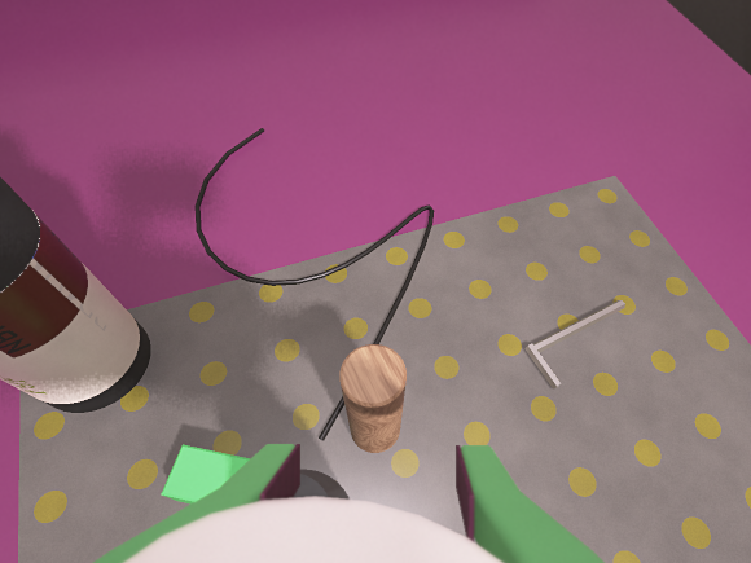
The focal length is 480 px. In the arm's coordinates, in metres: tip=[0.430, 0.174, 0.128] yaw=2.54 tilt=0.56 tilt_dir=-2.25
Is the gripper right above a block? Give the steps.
Block: pixel (200, 473)
Going straight down, the gripper lands at: (379, 510)
Error right in the picture: about -0.082 m
Error up in the picture: about 0.012 m
Picture right, in the arm's axes = (cos(yaw), sin(yaw)) = (cos(2.54), sin(2.54)) = (-0.824, 0.566)
Picture up, in the arm's axes = (-sin(yaw), cos(yaw)) = (-0.566, -0.824)
Move = error right * picture right + error up * picture up = -0.082 * (-0.824, 0.566) + 0.012 * (-0.566, -0.824) = (0.061, -0.056) m
Target = tip + move = (0.430, 0.174) + (0.061, -0.056) = (0.491, 0.118) m
Distance to move = sqrt(0.061^2 + (-0.056)^2) = 0.083 m
Lined up (within 0.02 m)? 0.083 >= 0.02, so no
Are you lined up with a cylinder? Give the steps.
Cylinder: pixel (373, 395)
Going straight down, the gripper lands at: (379, 510)
Error right in the picture: about -0.003 m
Error up in the picture: about 0.032 m
Picture right, in the arm's axes = (cos(yaw), sin(yaw)) = (cos(2.54), sin(2.54)) = (-0.824, 0.566)
Picture up, in the arm's axes = (-sin(yaw), cos(yaw)) = (-0.566, -0.824)
Move = error right * picture right + error up * picture up = -0.003 * (-0.824, 0.566) + 0.032 * (-0.566, -0.824) = (-0.016, -0.028) m
Target = tip + move = (0.430, 0.174) + (-0.016, -0.028) = (0.414, 0.146) m
Distance to move = sqrt((-0.016)^2 + (-0.028)^2) = 0.032 m
Lined up (within 0.02 m)? 0.032 >= 0.02, so no
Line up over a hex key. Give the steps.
Hex key: pixel (566, 334)
Going straight down, the gripper lands at: (379, 510)
Error right in the picture: about 0.106 m
Error up in the picture: about 0.096 m
Picture right, in the arm's axes = (cos(yaw), sin(yaw)) = (cos(2.54), sin(2.54)) = (-0.824, 0.566)
Picture up, in the arm's axes = (-sin(yaw), cos(yaw)) = (-0.566, -0.824)
Move = error right * picture right + error up * picture up = 0.106 * (-0.824, 0.566) + 0.096 * (-0.566, -0.824) = (-0.142, -0.019) m
Target = tip + move = (0.430, 0.174) + (-0.142, -0.019) = (0.288, 0.155) m
Distance to move = sqrt((-0.142)^2 + (-0.019)^2) = 0.143 m
Lined up before the move (within 0.02 m)? 0.143 >= 0.02, so no
